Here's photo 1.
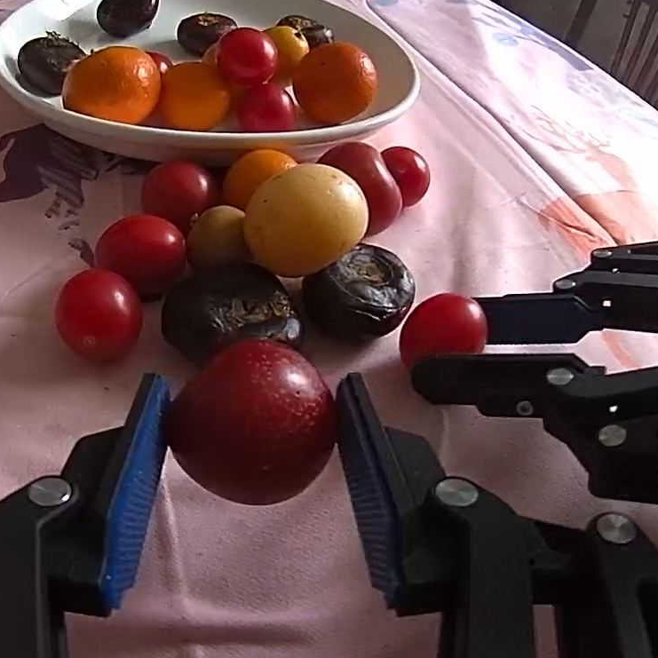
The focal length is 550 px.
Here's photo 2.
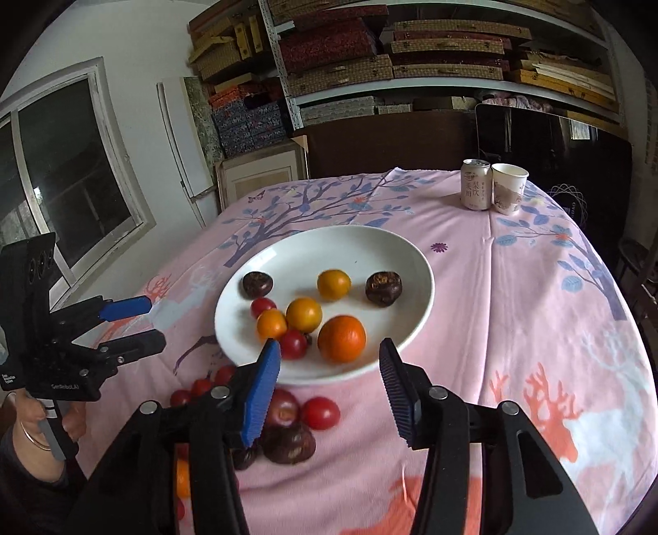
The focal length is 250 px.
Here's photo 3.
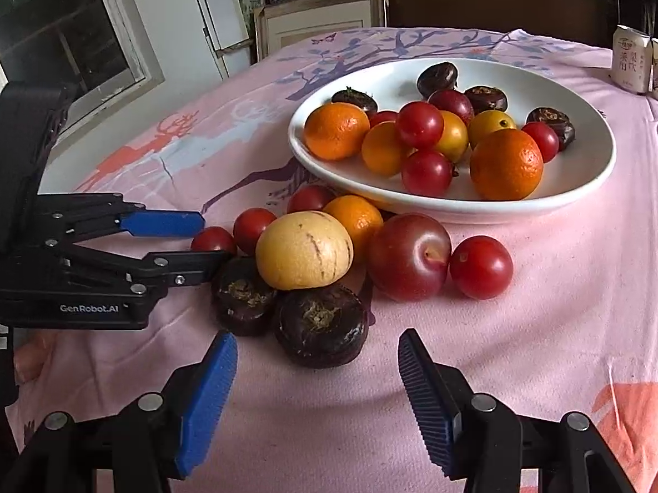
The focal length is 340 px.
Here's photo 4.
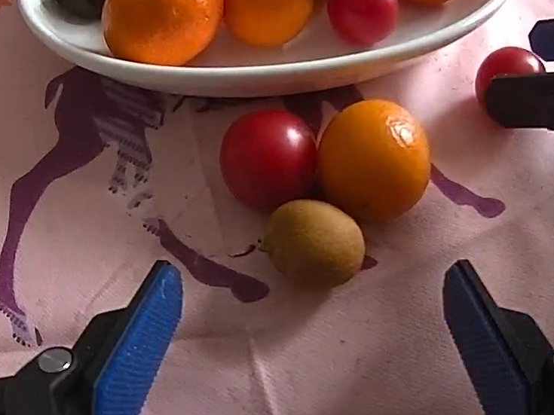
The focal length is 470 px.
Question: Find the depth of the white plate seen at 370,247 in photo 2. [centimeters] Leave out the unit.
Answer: 35.0

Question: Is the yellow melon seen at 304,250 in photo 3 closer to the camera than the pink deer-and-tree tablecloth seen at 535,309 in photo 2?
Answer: Yes.

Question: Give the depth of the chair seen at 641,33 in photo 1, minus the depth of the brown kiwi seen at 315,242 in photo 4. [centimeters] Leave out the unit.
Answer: 64.4

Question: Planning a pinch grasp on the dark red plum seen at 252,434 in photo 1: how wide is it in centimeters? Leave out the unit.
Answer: 3.6

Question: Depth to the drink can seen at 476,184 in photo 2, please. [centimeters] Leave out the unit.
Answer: 38.0

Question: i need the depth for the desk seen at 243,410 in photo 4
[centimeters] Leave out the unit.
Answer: 11.2

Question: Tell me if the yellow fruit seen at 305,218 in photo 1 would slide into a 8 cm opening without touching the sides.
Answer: Yes.

